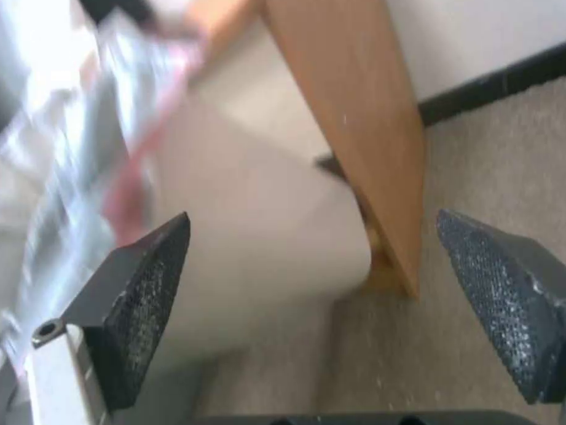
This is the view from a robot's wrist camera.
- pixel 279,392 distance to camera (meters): 0.593
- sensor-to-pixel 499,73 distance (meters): 0.570
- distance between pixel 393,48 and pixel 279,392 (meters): 0.543
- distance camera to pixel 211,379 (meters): 0.723
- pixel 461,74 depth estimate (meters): 0.599
